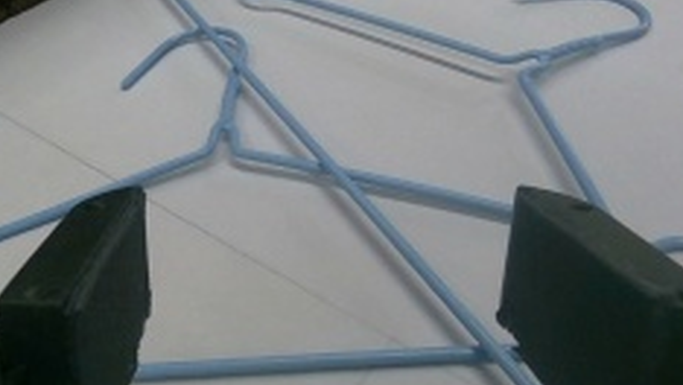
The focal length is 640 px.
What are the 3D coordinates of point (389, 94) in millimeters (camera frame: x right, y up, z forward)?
(21, 44, 292)

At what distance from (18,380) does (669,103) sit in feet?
0.93

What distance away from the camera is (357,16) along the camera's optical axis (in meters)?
0.32

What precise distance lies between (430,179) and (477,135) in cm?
3.3

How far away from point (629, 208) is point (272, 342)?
13.9cm

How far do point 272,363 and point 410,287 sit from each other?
0.05 meters

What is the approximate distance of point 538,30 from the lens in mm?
326

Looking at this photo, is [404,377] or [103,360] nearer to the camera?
[103,360]

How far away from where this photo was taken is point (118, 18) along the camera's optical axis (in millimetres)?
342

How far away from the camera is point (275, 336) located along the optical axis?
0.20 m

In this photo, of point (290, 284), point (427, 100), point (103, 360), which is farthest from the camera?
point (427, 100)

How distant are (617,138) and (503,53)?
0.07m

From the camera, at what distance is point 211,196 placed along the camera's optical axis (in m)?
0.25

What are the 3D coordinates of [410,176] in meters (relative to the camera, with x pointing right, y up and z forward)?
(0.026, 0.006, 0.255)

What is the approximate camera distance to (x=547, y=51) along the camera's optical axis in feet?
0.99

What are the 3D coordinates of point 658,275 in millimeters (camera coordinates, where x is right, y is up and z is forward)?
(36, -10, 77)

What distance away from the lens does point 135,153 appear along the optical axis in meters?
0.27

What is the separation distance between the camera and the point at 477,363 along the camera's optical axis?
7.75 inches

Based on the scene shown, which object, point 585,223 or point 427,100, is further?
point 427,100

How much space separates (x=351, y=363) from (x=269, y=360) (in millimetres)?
25

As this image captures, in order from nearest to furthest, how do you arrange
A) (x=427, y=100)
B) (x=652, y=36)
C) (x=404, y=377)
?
(x=404, y=377)
(x=427, y=100)
(x=652, y=36)

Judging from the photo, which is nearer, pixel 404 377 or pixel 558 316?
pixel 558 316

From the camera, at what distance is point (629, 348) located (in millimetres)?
76
